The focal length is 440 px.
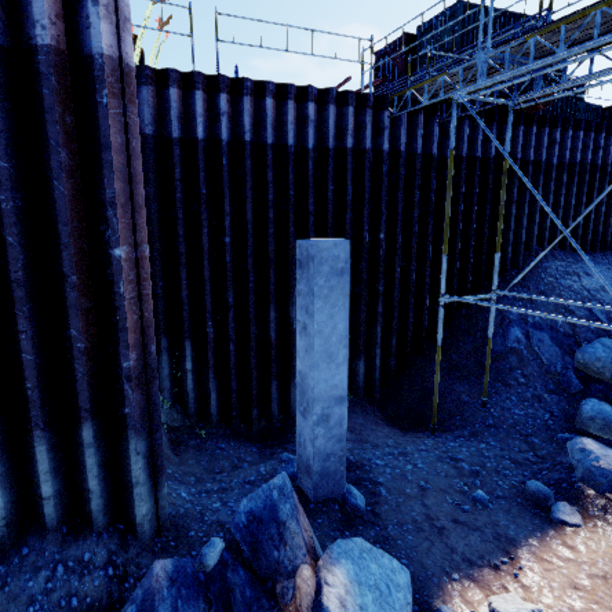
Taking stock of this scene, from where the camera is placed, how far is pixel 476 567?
6104 millimetres

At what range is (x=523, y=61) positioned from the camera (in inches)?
340

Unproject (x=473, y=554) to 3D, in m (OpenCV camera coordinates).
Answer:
(2.37, 3.57, 6.34)

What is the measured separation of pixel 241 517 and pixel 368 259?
7911mm

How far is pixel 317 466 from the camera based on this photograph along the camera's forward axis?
6.98 metres

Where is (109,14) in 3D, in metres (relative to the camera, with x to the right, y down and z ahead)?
(-2.06, -3.02, 4.58)

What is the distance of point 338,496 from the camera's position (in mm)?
7271

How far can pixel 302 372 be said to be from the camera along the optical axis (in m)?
7.03

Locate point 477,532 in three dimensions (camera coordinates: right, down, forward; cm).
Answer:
(260, 348, 679)

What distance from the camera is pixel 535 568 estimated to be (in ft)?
19.9

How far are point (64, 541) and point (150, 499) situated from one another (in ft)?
3.50

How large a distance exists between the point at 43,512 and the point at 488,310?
37.9 feet

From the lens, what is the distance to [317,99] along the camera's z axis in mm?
10072

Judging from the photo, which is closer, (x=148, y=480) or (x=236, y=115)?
(x=148, y=480)

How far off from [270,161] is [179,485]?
6.77m

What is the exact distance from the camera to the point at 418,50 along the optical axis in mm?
19618

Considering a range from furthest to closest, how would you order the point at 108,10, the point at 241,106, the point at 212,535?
the point at 241,106
the point at 212,535
the point at 108,10

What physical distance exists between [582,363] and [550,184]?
5.69 metres

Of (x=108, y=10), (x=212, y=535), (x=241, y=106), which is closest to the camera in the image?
(x=108, y=10)

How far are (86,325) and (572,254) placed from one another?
14.6 meters

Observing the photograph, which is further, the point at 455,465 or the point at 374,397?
the point at 374,397

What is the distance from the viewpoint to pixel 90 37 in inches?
176

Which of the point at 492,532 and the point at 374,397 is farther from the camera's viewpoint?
the point at 374,397
